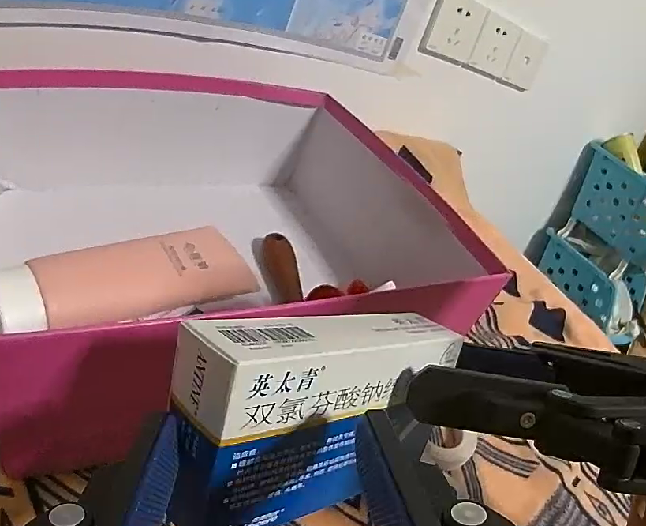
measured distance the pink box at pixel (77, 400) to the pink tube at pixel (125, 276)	3.9 inches
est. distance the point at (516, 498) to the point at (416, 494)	10.2 inches
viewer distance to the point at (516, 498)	11.1 inches
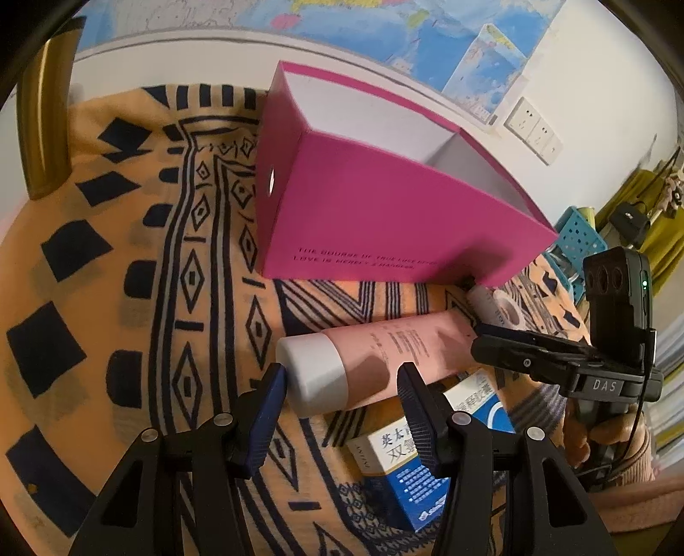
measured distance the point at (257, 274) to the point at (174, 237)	2.9 inches
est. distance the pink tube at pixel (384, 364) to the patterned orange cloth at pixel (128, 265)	6.9 inches
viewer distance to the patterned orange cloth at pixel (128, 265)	5.3 inches
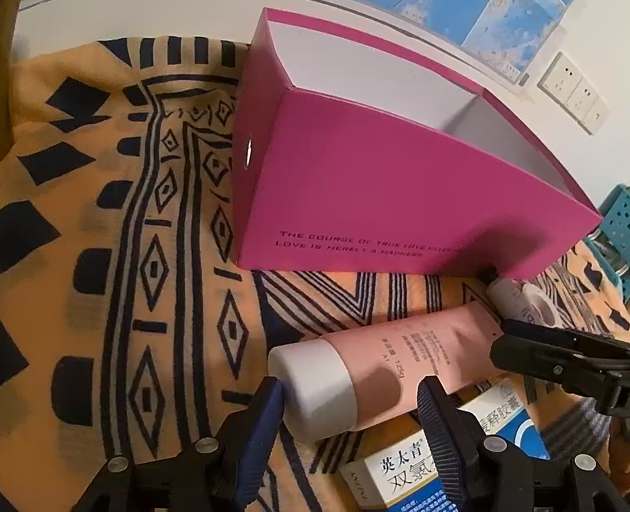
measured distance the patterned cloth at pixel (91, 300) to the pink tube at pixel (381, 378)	5.8 inches
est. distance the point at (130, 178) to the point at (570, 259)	20.5 inches
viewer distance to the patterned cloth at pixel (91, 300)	5.3 inches
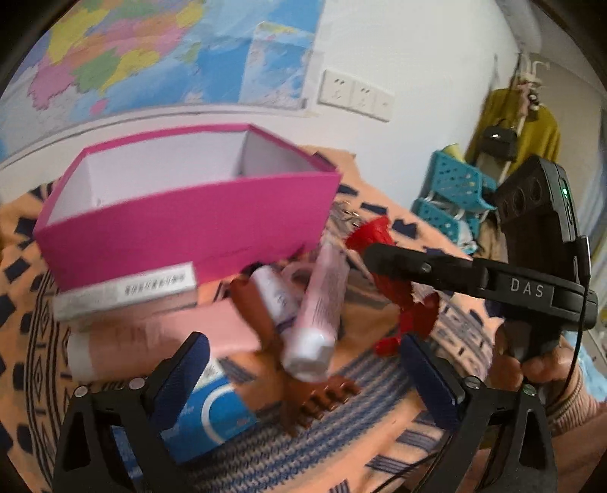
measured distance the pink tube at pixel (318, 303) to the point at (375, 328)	3.6 inches
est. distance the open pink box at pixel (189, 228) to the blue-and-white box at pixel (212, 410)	5.6 inches
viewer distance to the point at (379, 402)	6.9 inches
